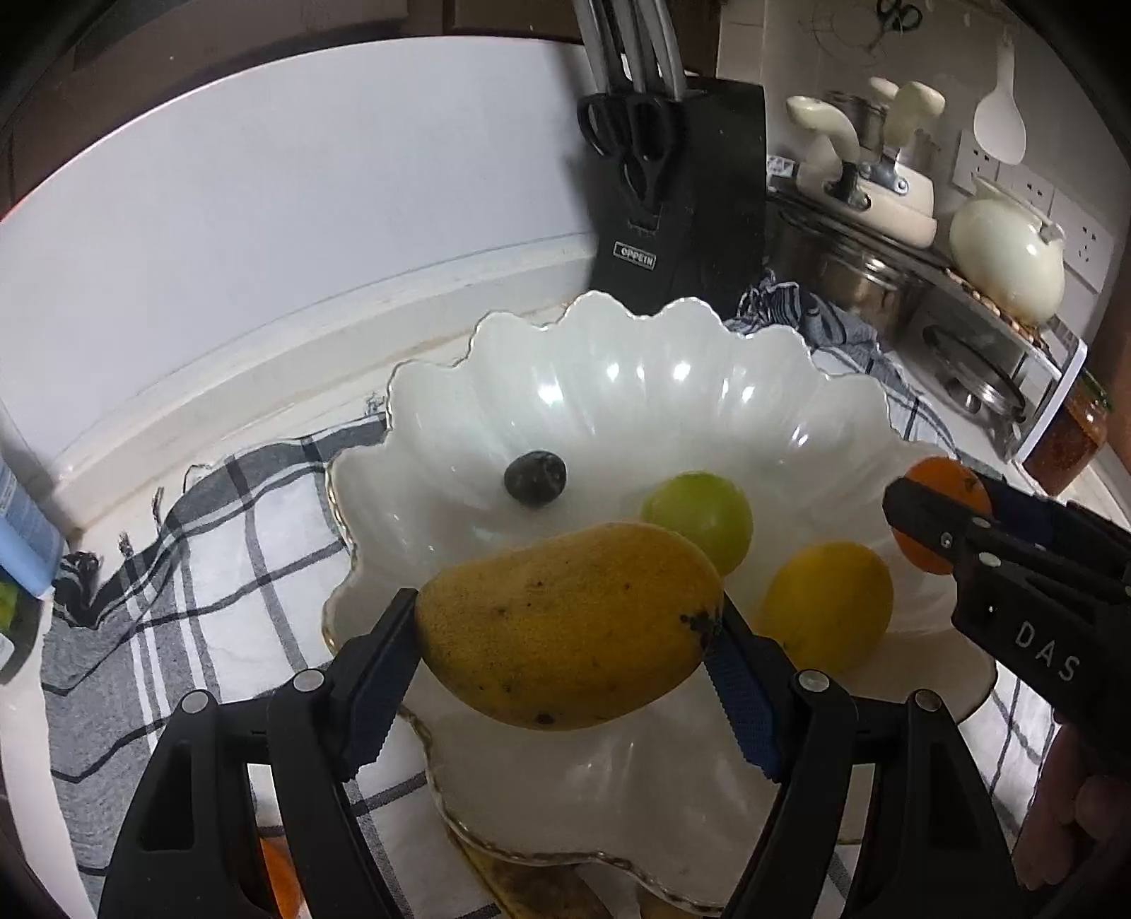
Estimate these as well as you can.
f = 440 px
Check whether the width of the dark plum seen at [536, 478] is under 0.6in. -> nope
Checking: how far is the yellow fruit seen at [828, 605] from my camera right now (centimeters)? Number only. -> 13
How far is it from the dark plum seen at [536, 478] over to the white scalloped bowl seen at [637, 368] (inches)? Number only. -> 4
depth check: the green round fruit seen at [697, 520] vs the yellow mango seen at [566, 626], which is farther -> green round fruit
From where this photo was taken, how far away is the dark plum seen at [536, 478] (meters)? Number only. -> 0.20
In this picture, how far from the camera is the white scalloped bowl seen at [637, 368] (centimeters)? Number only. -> 25
